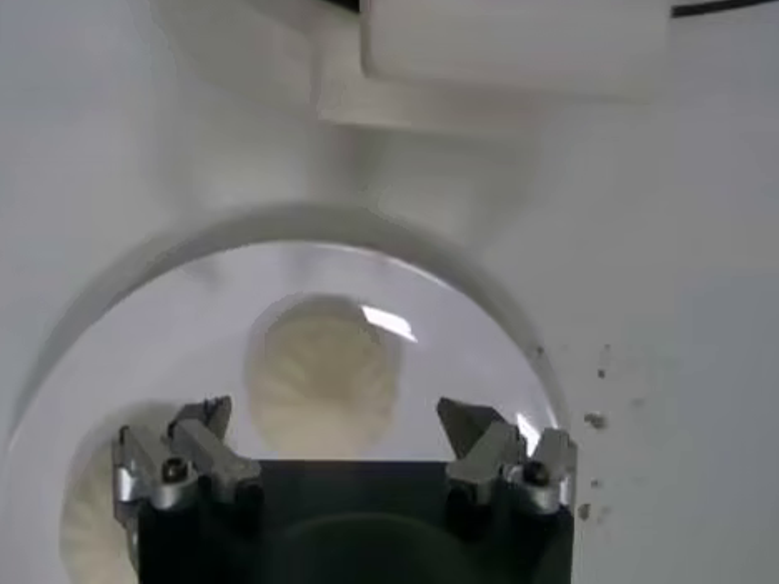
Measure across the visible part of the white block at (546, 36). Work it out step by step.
Real size ≈ 7.6 cm
Opposite edges: (362, 36), (668, 36)
Size in pixels = 668 - 362 = 306 px
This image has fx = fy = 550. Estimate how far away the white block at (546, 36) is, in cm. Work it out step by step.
Depth = focal length × real size / size in pixels = 550 × 7.6 / 306 = 13.7 cm
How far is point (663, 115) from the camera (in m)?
0.35
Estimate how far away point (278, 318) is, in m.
0.30
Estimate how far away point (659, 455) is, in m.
0.34
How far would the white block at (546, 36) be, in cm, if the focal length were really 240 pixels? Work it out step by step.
Depth = focal length × real size / size in pixels = 240 × 7.6 / 306 = 6.0 cm
